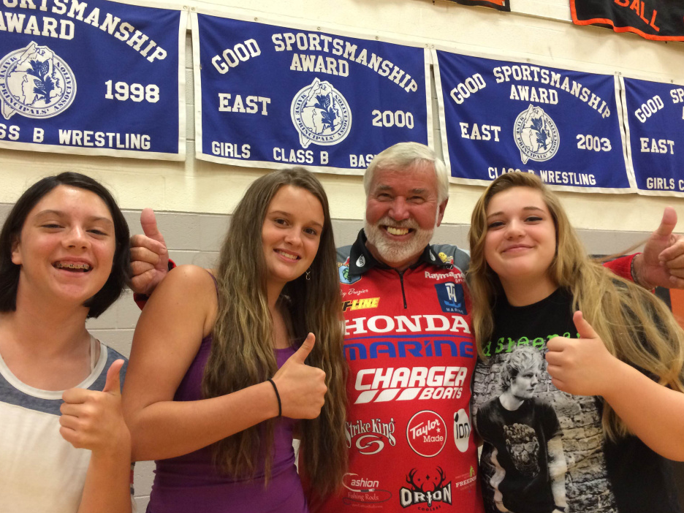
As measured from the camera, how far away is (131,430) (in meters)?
1.22

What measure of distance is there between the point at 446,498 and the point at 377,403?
35 centimetres

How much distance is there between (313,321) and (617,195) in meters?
3.09

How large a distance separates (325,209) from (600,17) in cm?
340

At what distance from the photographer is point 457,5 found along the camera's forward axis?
139 inches

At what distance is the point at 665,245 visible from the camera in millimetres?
1671

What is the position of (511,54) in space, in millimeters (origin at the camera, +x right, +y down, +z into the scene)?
(1207, -1435, 3622)

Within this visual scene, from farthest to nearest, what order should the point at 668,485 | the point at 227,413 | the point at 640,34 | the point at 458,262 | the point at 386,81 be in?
1. the point at 640,34
2. the point at 386,81
3. the point at 458,262
4. the point at 668,485
5. the point at 227,413

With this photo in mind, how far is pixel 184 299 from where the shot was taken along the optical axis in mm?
1336

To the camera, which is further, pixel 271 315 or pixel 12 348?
pixel 271 315

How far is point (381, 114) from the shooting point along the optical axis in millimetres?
3219

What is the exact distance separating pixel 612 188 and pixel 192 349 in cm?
345

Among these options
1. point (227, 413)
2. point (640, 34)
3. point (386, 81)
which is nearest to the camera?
point (227, 413)

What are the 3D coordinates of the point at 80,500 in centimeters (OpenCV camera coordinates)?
(-62, 58, 119)

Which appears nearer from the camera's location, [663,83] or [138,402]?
[138,402]

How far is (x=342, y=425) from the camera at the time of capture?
151 cm

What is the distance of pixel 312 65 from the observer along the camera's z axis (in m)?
3.10

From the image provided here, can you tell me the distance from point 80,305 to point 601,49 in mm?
4049

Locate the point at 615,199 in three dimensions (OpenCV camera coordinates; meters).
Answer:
(2.01, -0.42, 3.74)

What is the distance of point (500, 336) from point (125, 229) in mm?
1208

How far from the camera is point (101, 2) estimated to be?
2.75m

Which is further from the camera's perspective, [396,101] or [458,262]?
[396,101]

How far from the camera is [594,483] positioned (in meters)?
1.42
